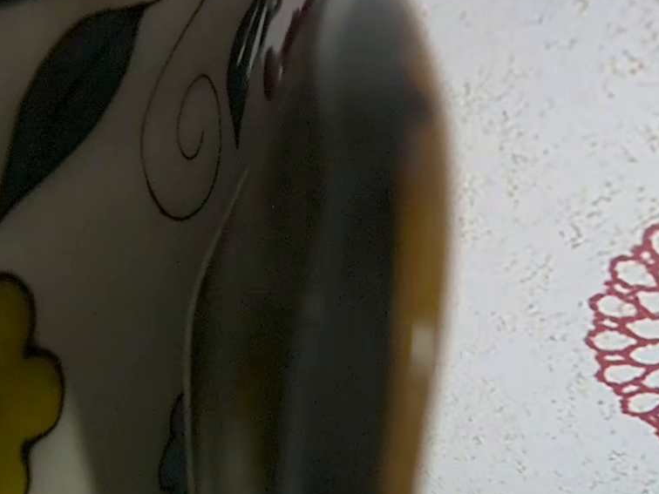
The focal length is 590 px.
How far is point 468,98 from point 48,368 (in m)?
0.354

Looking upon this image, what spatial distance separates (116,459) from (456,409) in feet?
1.468

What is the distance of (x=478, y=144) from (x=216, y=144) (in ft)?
0.995

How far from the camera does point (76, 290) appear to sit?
0.108m

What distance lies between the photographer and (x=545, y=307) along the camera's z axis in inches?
18.32

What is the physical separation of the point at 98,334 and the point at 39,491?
0.029 m

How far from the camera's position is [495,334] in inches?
19.32

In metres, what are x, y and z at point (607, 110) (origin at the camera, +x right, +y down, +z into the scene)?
(0.170, -0.081, 0.386)

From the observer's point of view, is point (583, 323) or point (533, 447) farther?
point (533, 447)

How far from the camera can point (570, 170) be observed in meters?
0.411

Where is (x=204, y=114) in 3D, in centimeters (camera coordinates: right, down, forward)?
(-3.1, -3.0, 13.9)

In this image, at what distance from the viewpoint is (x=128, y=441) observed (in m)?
0.133

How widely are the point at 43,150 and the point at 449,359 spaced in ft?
1.509

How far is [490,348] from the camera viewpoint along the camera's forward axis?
0.498m

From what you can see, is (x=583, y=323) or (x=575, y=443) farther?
(x=575, y=443)

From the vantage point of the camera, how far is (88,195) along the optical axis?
0.105m

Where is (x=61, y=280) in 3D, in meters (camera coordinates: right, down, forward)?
(-0.050, 0.006, 0.103)

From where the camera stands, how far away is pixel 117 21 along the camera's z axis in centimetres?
9.8

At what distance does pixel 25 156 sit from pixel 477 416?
502 millimetres

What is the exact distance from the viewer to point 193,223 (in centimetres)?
14.5
